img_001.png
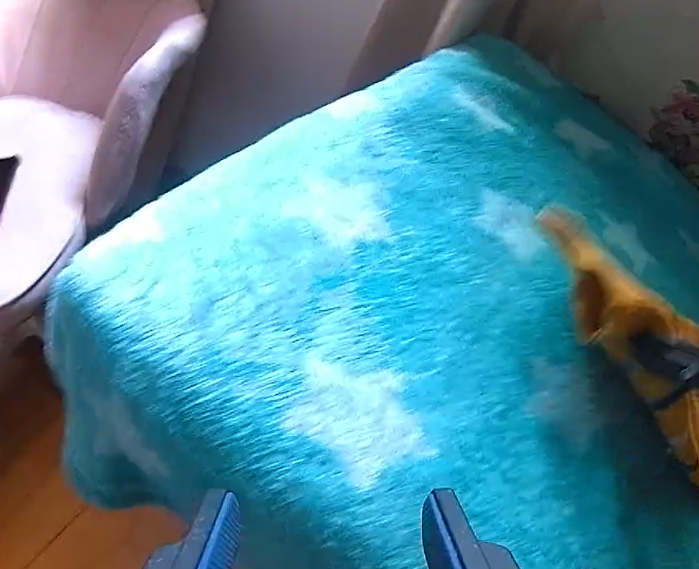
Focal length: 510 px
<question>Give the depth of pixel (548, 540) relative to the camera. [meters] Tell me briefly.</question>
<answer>The camera is 0.184 m from pixel (548, 540).</answer>
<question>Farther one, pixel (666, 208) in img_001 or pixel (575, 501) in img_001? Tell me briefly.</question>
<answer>The more distant is pixel (666, 208) in img_001.</answer>
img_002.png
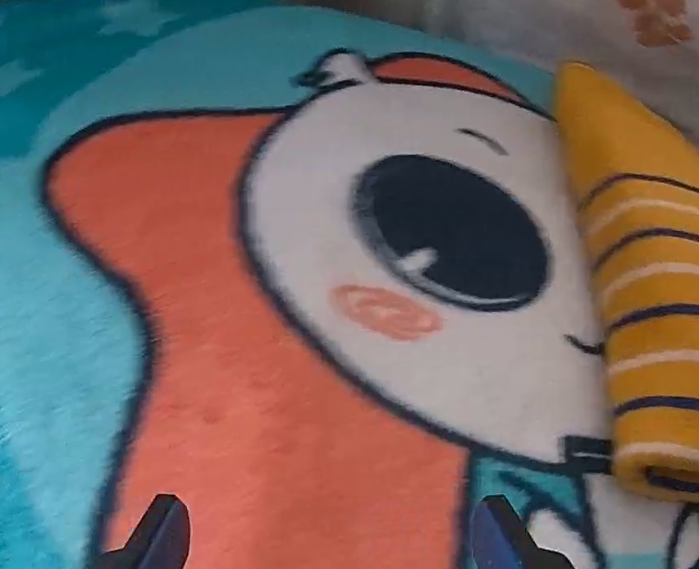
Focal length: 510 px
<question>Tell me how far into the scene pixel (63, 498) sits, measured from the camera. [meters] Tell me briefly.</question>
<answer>0.141 m or so.</answer>
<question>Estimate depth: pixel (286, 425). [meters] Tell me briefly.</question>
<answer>The depth is 0.175 m.</answer>
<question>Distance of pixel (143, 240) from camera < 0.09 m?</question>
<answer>No</answer>
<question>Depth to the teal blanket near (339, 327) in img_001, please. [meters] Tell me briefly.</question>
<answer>Its depth is about 0.215 m.</answer>
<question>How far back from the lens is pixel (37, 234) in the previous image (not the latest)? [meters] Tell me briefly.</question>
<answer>0.555 m or so.</answer>
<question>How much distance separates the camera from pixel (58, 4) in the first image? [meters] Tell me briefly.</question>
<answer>Maybe 0.697 m.</answer>
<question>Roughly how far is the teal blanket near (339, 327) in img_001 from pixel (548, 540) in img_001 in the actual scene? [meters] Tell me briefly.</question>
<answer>Looks like 0.131 m.</answer>
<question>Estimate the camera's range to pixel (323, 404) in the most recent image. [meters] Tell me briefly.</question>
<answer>It's 0.182 m away.</answer>
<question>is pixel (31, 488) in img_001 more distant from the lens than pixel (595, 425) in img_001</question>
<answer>Yes</answer>
